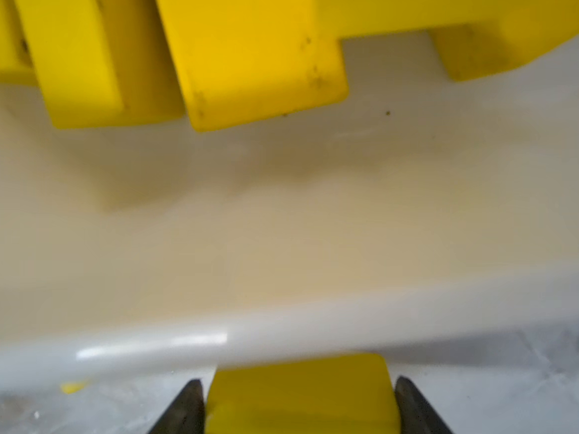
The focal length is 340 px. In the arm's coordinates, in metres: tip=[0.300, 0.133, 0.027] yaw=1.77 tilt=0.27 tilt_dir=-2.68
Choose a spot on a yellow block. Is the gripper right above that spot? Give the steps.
Yellow block: pixel (299, 432)
Going straight down, the gripper lands at: (301, 397)
Gap right in the picture ≈ 0.001 m
Gap up in the picture ≈ 0.003 m
Picture right, in the arm's axes = (cos(yaw), sin(yaw)) = (cos(1.77), sin(1.77)) = (-0.198, 0.980)
Picture up, in the arm's axes = (-sin(yaw), cos(yaw)) = (-0.980, -0.198)
Move = gap right × picture right + gap up × picture up = 0.001 × (-0.198, 0.980) + 0.003 × (-0.980, -0.198) = (-0.003, 0.000) m
New position = tip + move = (0.300, 0.133) + (-0.003, 0.000) = (0.297, 0.133) m
Distance to move = √((-0.003)² + 0.000²) = 0.003 m
Lined up (within 0.02 m)? 0.003 < 0.02, so yes
